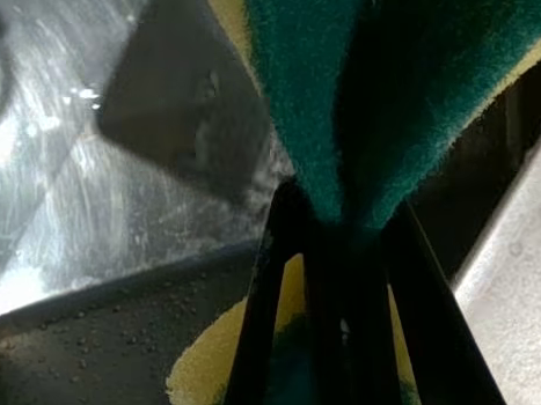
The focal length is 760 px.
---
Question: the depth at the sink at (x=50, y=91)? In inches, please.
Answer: 18.8

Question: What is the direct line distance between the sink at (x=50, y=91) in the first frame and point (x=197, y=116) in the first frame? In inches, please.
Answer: 4.0

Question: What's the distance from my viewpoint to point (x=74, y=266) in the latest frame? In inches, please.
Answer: 19.7

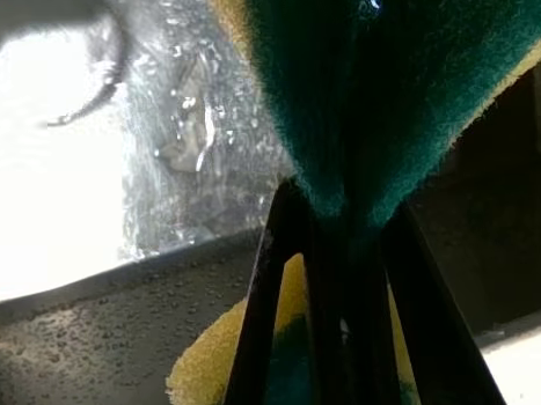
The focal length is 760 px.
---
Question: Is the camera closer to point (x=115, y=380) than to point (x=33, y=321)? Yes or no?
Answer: yes

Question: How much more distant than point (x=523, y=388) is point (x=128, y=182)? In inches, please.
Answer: 5.0

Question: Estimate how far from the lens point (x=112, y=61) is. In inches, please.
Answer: 19.6

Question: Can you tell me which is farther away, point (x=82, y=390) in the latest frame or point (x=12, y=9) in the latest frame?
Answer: point (x=12, y=9) in the latest frame

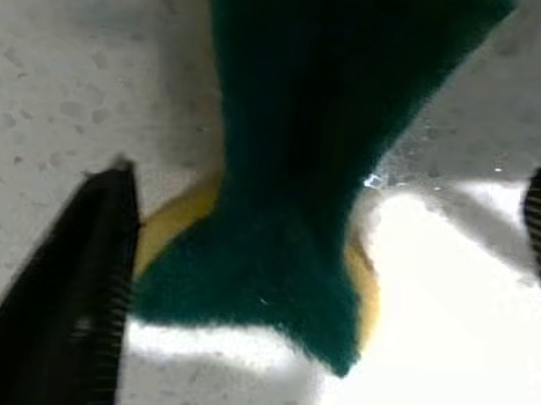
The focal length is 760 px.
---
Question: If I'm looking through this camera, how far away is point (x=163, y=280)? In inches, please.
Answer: 5.6

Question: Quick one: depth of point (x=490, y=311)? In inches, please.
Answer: 6.8

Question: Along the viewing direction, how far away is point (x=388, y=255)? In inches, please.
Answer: 6.5

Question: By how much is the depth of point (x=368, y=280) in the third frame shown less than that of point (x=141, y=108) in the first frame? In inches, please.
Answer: 13.2

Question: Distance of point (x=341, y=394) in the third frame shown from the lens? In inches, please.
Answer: 7.6

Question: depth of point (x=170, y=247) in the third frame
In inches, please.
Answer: 5.5

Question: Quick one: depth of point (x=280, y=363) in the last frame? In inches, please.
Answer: 7.4

